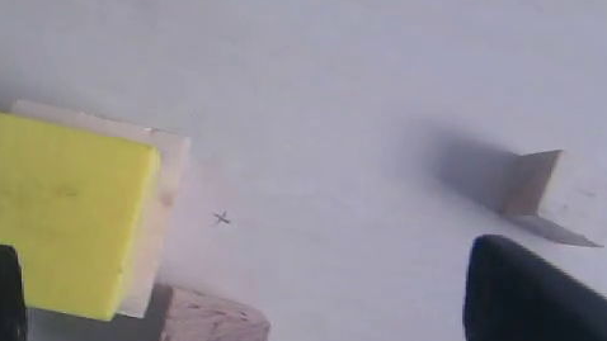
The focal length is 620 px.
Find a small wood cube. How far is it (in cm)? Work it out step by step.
Location: (566, 199)
Edges: (547, 238), (580, 158)
Size in pixels = √((580 − 547)² + (238 − 158)²) = 87 px
Actual size ≈ 4.9 cm
Depth = focal length × actual size / size in pixels = 620 × 4.9 / 87 = 34.9 cm
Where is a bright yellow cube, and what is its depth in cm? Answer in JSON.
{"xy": [51, 190], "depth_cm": 21.1}
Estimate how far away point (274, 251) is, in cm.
35.1
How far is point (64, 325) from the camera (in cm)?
33.6
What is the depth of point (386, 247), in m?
0.356
